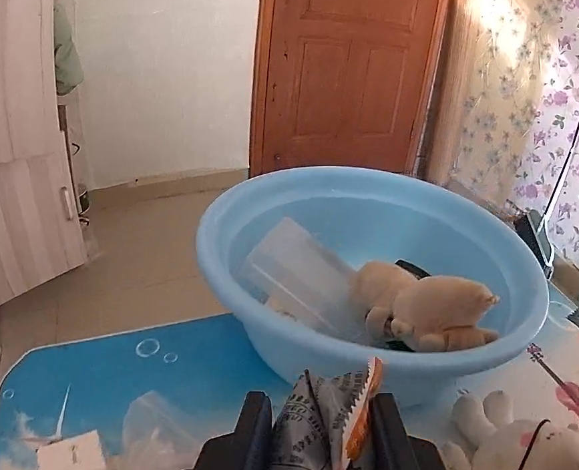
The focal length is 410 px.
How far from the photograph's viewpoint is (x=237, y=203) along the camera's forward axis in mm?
325

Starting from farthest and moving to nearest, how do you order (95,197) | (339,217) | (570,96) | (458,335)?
(95,197) → (570,96) → (339,217) → (458,335)

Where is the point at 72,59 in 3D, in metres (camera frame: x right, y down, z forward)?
(-0.634, -0.537, 1.007)

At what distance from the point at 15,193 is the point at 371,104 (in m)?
1.515

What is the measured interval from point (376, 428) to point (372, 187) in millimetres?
318

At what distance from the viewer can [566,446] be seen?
0.166 m

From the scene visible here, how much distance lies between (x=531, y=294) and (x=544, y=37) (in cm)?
160.7

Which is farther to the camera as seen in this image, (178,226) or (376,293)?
(178,226)

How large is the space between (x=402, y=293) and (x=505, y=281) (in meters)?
0.109

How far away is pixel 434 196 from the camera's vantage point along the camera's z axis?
0.373 m

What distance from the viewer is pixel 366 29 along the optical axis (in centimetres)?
161.3

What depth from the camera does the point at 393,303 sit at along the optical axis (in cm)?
25.8

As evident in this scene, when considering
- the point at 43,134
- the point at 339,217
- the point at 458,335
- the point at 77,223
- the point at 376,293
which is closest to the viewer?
the point at 458,335

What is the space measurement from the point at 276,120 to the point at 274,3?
1.686ft

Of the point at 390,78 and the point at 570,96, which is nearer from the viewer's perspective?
the point at 570,96

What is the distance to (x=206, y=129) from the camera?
1.631 metres

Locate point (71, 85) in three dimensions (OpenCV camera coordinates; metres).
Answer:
(-0.645, -0.466, 1.041)

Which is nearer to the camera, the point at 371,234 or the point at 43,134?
the point at 371,234

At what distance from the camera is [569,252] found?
1.349 metres

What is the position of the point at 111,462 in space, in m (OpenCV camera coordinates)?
(-0.118, 0.140, 0.216)

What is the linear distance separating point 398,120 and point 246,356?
1843 millimetres

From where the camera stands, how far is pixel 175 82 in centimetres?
147.4

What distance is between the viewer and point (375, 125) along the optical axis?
1897mm
